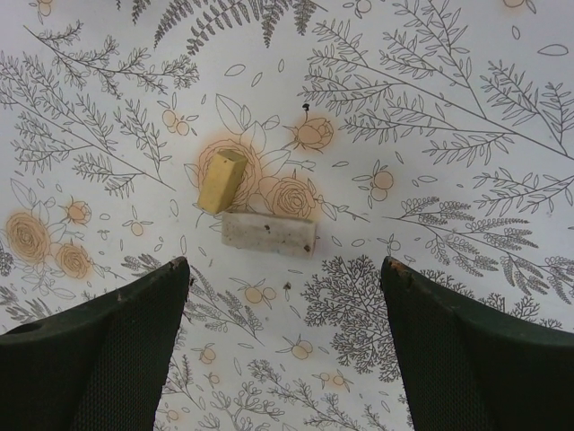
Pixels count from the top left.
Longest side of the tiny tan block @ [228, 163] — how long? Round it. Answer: 4 cm.
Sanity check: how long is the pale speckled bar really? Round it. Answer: 5 cm.
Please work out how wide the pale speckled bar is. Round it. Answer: 2 cm.
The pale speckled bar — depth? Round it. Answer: 20 cm.
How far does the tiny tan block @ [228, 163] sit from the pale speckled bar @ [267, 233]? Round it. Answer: 4 cm.
